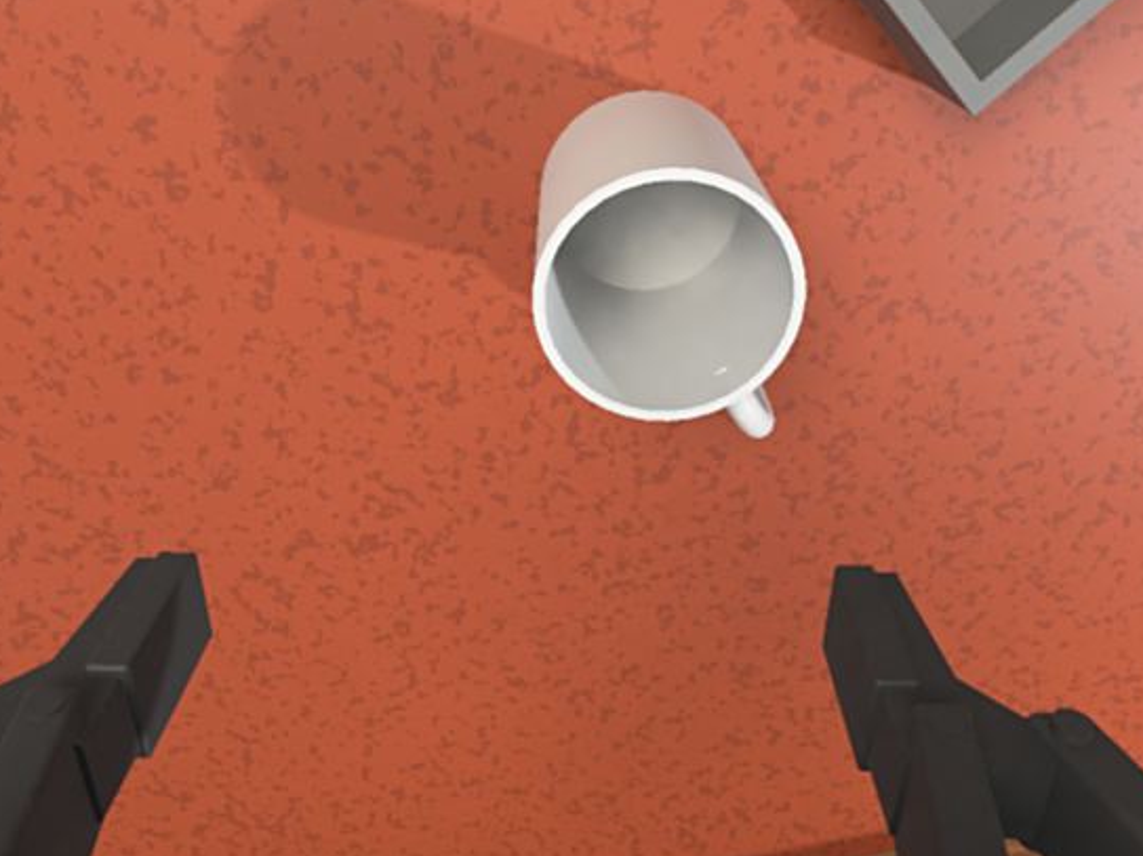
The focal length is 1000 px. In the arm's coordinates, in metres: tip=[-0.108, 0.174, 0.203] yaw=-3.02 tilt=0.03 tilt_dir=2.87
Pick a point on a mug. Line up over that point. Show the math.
Mug: at (664, 263)
Going straight down, the gripper lands at: (545, 161)
Gap right in the image ≈ 0.046 m
Gap up in the image ≈ -0.038 m
Image right, in the arm's axes = (cos(yaw), sin(yaw)) = (cos(-3.02), sin(-3.02)) = (-0.993, -0.121)
Image up, in the arm's axes = (-sin(yaw), cos(yaw)) = (0.121, -0.993)
Move = gap right × image right + gap up × image up = 0.046 × (-0.993, -0.121) + (-0.038) × (0.121, -0.993) = (-0.050, 0.032) m
New position = tip + move = (-0.108, 0.174) + (-0.050, 0.032) = (-0.158, 0.206) m
Distance to move = √((-0.050)² + 0.032²) = 0.059 m
Lined up already (within 0.02 m)? 0.059 ≥ 0.02, so no
